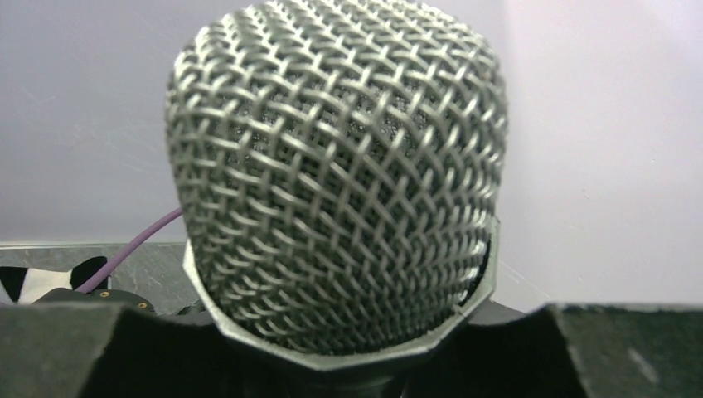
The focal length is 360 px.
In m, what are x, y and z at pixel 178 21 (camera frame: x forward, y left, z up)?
(0.553, 0.266, 0.279)

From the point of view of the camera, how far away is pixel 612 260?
1.589 ft

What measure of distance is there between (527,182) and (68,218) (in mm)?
774

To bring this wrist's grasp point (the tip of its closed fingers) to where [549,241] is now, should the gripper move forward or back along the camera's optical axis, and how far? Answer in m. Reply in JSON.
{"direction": "forward", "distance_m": 0.392}

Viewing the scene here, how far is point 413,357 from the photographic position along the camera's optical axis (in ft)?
0.207

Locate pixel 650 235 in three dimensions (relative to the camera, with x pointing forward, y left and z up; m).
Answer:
(0.458, -0.388, -0.045)

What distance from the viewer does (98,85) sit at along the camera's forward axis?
1.766 ft

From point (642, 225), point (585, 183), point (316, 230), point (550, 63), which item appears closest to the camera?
point (316, 230)

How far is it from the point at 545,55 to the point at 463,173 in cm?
62.9

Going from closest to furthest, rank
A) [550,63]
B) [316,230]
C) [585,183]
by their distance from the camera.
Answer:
[316,230] < [585,183] < [550,63]

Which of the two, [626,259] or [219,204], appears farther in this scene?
[626,259]

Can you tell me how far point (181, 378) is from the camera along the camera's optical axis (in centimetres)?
4.5

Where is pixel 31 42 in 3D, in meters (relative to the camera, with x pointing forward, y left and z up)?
(0.474, 0.423, 0.210)

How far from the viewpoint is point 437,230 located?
56 millimetres

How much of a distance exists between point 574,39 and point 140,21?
65.2 cm

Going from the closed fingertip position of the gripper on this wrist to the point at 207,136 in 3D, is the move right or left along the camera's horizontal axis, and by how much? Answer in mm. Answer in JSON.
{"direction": "left", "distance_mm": 19}

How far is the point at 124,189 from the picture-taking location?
0.642 m

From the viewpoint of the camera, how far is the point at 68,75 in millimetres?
513

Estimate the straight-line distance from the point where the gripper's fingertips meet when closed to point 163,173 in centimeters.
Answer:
62.6

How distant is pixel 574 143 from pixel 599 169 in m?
0.052

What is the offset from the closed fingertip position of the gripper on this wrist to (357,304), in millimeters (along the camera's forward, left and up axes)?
(-93, -3, 0)

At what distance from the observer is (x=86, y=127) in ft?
1.832

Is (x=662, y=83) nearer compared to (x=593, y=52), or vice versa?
(x=662, y=83)

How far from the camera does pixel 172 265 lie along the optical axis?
0.618 metres

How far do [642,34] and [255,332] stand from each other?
2.106 ft

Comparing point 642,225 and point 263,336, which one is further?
point 642,225

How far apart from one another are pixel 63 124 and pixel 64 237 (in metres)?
0.207
